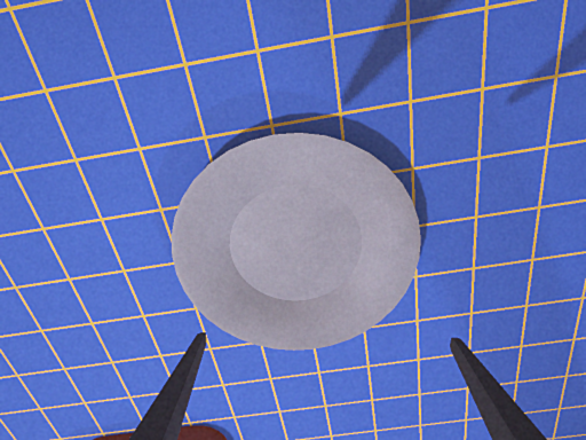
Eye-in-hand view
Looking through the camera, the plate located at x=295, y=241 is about 9.6 inches away.
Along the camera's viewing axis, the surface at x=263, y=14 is 7.5 inches out.
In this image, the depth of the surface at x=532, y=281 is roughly 10.4 inches.
